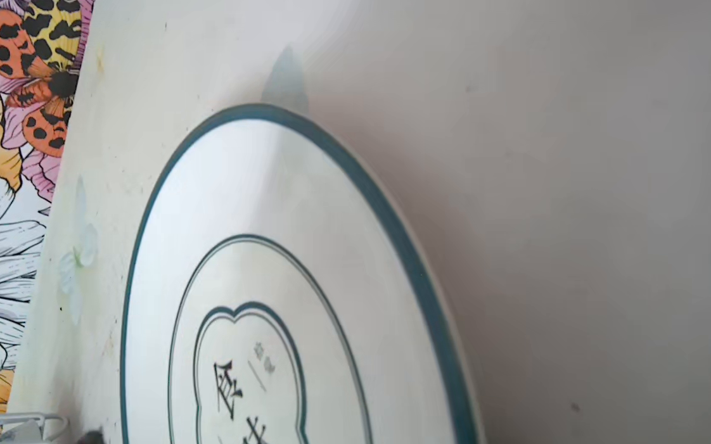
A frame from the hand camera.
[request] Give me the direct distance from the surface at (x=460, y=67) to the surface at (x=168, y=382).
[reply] around 0.17 m
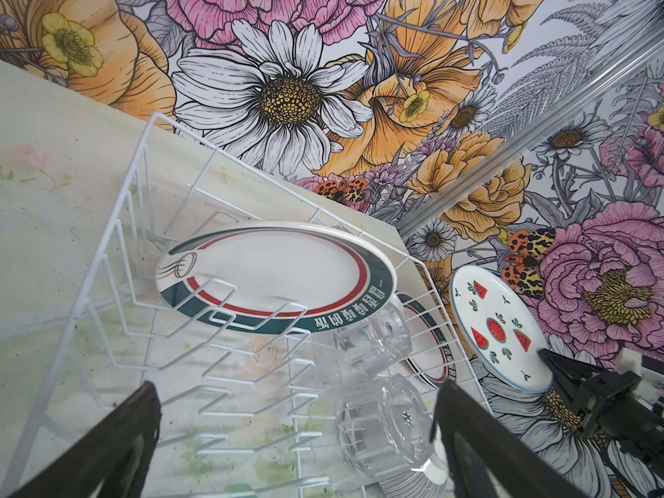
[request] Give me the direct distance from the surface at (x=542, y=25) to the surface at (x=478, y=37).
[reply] around 0.13 m
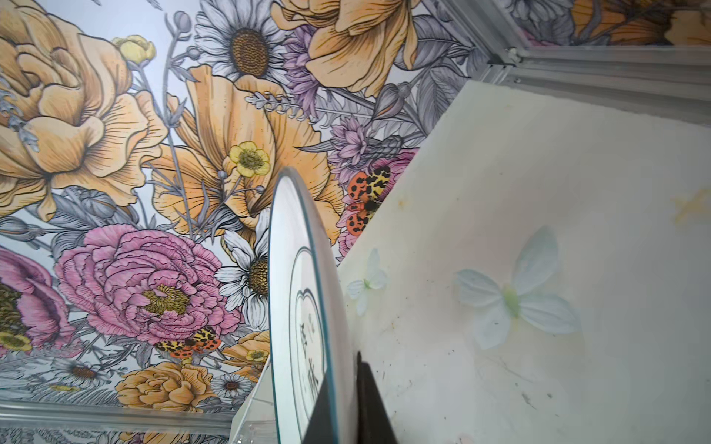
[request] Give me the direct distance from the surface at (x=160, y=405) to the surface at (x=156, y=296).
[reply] around 0.46 m
